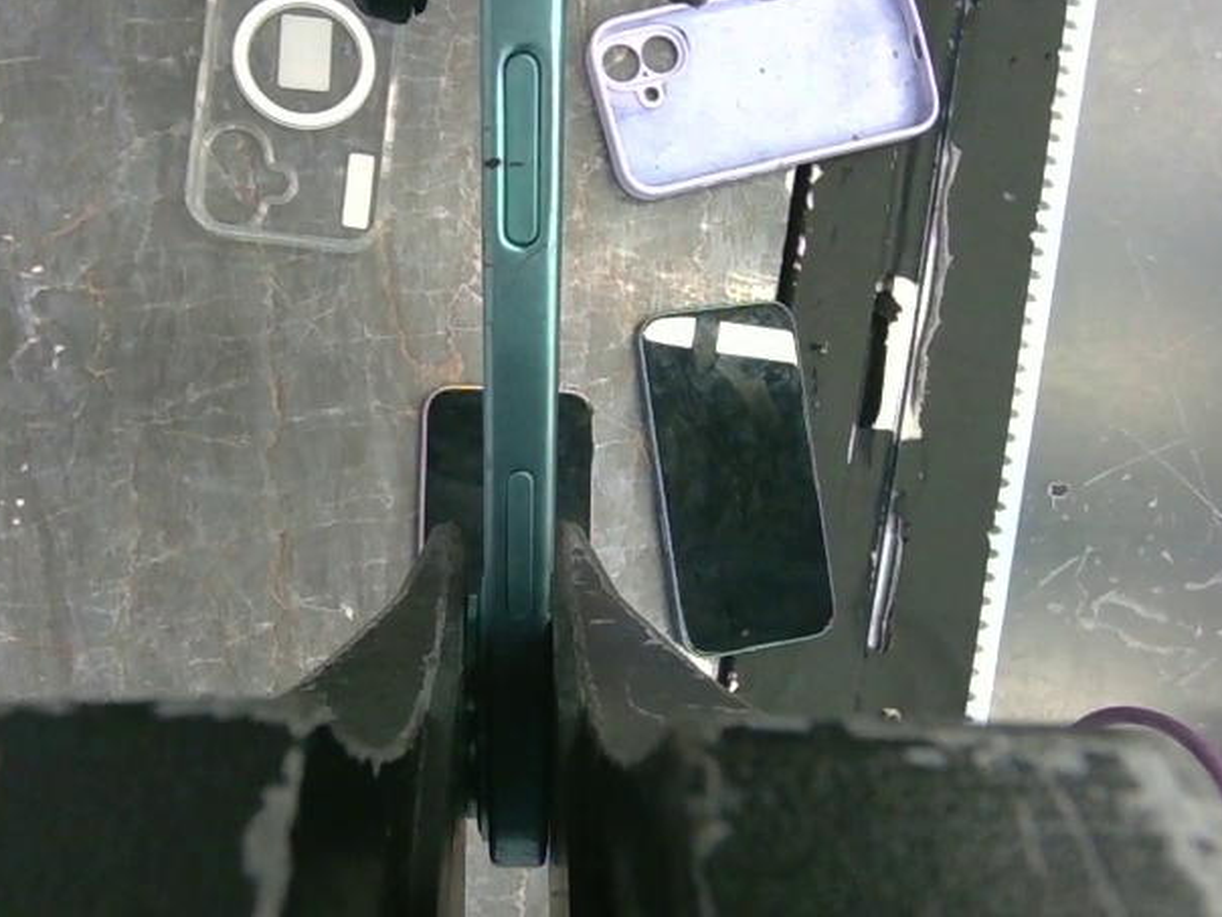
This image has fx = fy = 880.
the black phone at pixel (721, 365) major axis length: 145 mm.
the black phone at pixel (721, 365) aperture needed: 69 mm.
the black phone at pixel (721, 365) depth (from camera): 371 mm.
